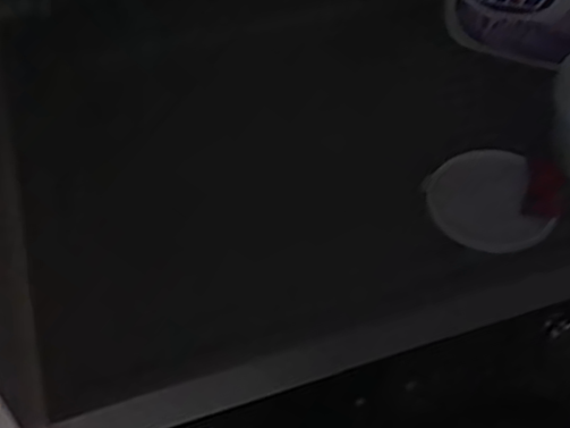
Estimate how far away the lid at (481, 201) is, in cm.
80.9
